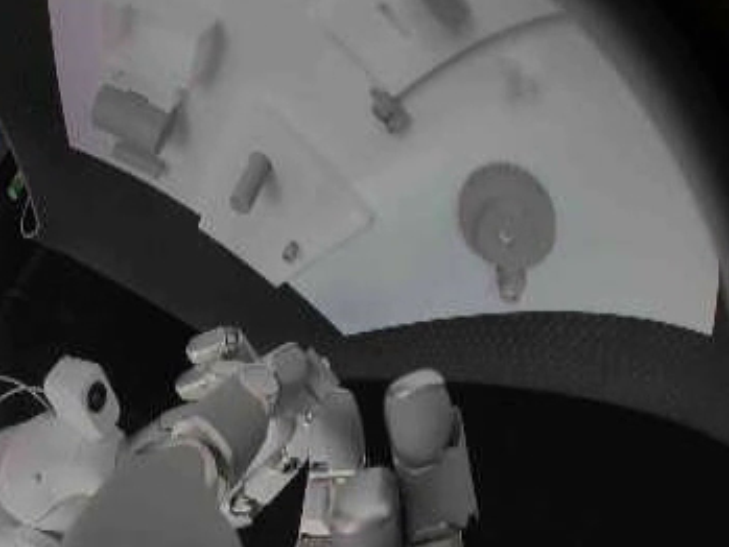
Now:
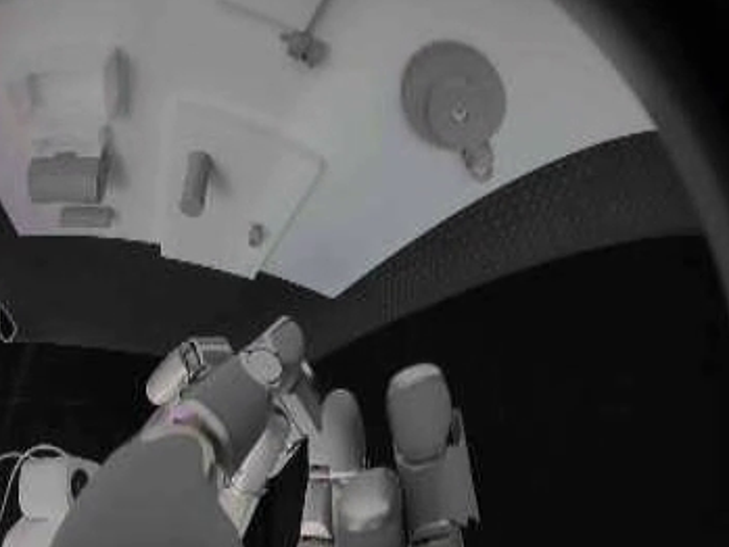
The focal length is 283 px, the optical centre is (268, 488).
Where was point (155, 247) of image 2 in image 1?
[195, 216]
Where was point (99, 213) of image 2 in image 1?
[151, 162]
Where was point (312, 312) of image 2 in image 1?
[320, 339]
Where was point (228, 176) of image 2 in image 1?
[282, 189]
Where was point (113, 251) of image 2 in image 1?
[155, 202]
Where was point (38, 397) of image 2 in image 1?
[39, 300]
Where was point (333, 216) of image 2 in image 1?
[365, 267]
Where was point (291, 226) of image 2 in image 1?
[324, 258]
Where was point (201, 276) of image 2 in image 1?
[229, 262]
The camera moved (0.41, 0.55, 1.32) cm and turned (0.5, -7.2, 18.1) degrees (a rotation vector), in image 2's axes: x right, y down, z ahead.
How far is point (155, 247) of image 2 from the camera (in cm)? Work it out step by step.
Match in image 1: (195, 216)
Lens distortion: too large to triangulate
Estimated depth ≈ 24.9 cm
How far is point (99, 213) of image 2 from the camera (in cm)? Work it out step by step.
Match in image 1: (151, 162)
Lens distortion: too large to triangulate
Estimated depth ≈ 17.5 cm
